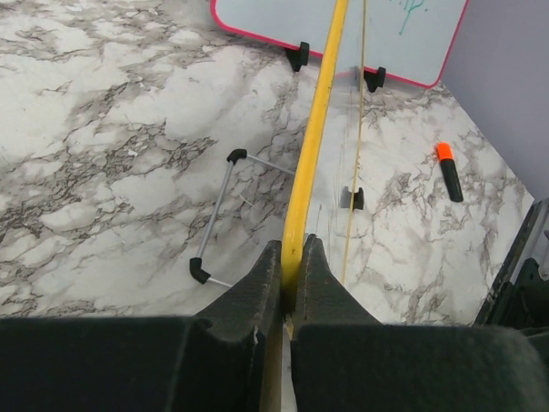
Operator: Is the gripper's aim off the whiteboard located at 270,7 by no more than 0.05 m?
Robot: no
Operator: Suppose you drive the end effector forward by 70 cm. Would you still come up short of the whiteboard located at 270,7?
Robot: no
